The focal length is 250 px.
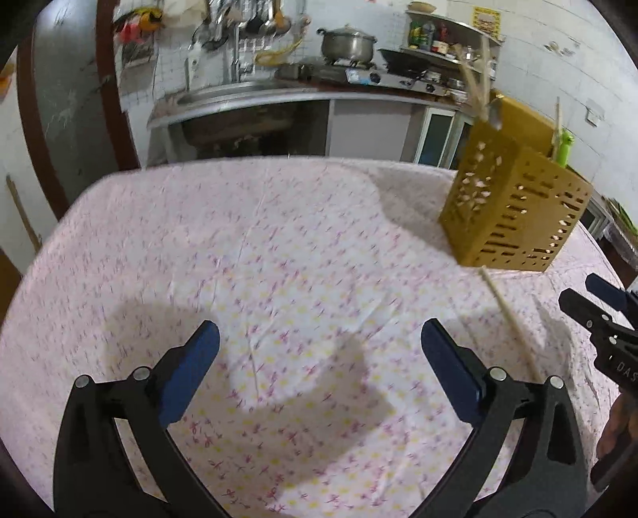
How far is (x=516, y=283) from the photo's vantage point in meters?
0.20

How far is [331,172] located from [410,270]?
17.0 cm

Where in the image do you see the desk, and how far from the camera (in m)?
(278, 239), 0.213 m

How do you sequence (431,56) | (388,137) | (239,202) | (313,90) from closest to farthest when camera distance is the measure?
(239,202) < (313,90) < (388,137) < (431,56)

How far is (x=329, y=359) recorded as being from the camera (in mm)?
145

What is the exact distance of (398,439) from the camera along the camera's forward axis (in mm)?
110

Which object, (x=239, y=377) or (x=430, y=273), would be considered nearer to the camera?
(x=239, y=377)

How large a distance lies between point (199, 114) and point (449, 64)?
1816mm

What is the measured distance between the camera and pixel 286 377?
0.444 ft

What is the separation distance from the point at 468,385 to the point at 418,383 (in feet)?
0.27

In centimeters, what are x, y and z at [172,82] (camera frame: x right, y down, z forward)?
(-70.0, -82.1, 80.8)

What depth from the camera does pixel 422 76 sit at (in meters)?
1.05

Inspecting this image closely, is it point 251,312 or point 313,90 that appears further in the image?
point 313,90

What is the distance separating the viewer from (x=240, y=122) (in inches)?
28.40

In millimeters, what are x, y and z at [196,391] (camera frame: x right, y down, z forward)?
(-75, 85, 121)

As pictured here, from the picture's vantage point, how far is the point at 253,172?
0.30m

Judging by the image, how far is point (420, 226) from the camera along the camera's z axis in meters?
0.24

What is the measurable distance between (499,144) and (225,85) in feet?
3.71
